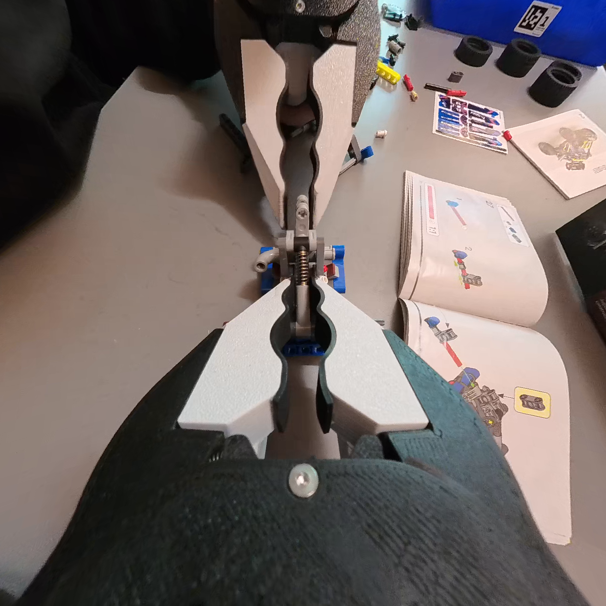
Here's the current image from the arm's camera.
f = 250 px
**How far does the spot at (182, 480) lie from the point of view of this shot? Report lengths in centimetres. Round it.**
5 centimetres

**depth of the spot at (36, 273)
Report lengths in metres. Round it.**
0.16 metres

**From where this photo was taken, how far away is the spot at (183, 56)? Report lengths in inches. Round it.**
9 inches

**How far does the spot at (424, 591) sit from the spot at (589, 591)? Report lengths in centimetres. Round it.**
20 centimetres

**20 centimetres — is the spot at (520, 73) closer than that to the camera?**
nope

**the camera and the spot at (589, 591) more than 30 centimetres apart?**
nope

